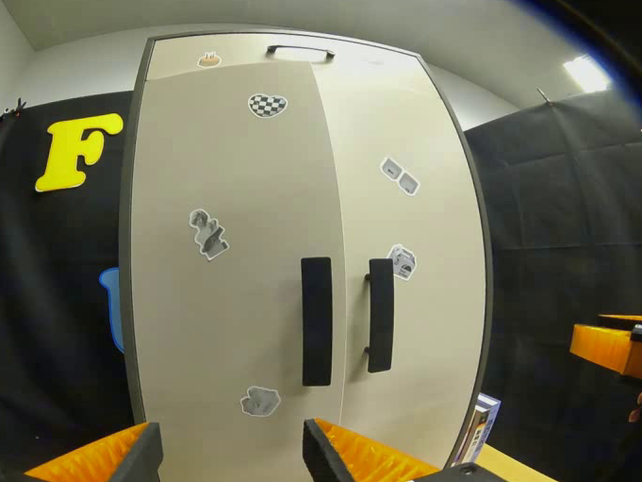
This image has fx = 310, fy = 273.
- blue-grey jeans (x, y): can't see any blue-grey jeans
- the tall beige two-door cabinet at (289, 318) distance from lens: 0.319 m
